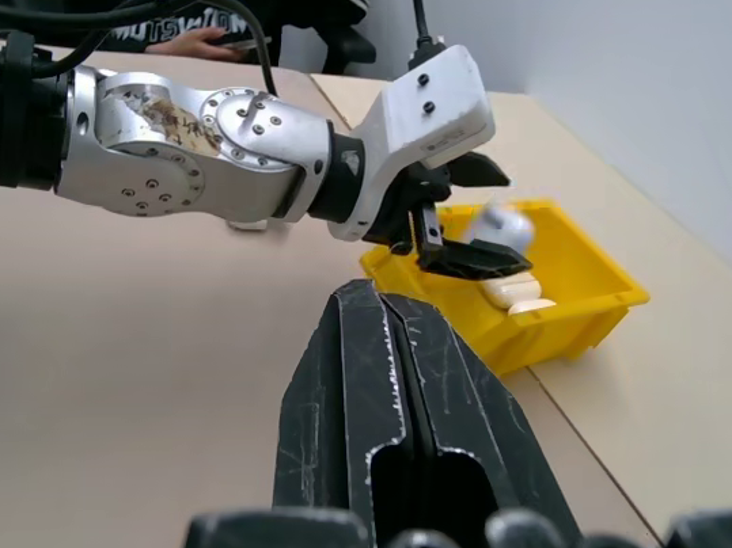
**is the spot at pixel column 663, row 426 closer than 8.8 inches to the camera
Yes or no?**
No.

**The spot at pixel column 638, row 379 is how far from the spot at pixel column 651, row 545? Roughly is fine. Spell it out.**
Six inches.

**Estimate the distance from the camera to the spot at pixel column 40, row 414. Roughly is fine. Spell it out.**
Eleven inches.

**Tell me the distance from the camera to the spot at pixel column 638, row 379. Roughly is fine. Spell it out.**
Seventeen inches.

